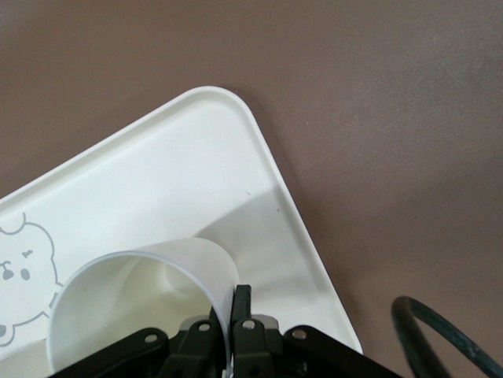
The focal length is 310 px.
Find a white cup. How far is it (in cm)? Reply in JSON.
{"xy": [158, 285], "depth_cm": 19.9}
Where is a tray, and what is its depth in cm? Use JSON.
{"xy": [191, 169], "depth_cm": 21.2}
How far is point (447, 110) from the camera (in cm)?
18.2
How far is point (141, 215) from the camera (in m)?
0.221
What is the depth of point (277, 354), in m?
0.106
